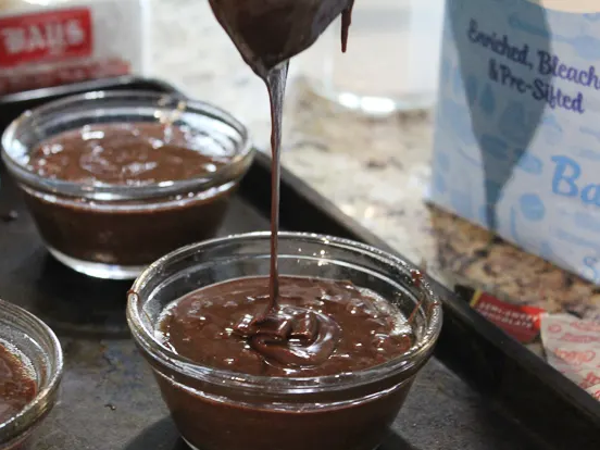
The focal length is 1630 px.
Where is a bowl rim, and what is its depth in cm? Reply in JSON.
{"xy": [286, 382], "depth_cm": 51.4}
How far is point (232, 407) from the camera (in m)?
0.524
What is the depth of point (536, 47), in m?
0.622
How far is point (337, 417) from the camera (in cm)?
52.4
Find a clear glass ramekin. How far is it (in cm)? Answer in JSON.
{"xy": [282, 404], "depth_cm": 51.9}
